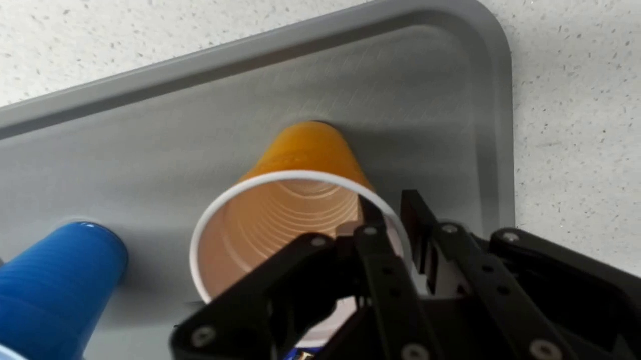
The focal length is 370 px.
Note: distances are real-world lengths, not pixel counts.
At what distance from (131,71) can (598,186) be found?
33.4 centimetres

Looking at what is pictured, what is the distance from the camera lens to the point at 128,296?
0.303m

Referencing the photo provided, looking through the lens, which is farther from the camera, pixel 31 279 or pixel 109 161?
pixel 109 161

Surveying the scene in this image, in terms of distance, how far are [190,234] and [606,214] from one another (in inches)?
12.63

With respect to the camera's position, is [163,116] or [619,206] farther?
[619,206]

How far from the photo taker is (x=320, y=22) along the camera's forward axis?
0.708ft

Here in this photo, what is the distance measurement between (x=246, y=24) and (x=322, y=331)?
174 millimetres

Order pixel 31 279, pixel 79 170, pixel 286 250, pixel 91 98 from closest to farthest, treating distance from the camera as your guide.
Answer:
pixel 286 250, pixel 31 279, pixel 91 98, pixel 79 170

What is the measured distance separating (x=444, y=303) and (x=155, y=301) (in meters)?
0.280

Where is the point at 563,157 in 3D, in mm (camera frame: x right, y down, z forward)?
(172, -16, 263)

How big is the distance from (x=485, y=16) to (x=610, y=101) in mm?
109

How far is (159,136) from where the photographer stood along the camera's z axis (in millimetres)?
243

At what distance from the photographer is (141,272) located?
11.48 inches

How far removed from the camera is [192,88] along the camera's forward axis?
229mm

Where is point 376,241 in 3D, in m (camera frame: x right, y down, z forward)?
(0.018, 0.020, 0.121)

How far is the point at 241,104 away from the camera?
235 millimetres

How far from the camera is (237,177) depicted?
0.257 metres

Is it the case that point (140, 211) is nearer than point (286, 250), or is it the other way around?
point (286, 250)

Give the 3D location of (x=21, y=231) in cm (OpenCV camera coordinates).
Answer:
(-22.2, 3.8, 27.0)

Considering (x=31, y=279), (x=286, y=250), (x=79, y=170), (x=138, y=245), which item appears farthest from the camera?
(x=138, y=245)

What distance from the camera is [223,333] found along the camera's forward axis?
8.4 cm

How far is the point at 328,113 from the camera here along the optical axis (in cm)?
24.0

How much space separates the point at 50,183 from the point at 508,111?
31.3 cm
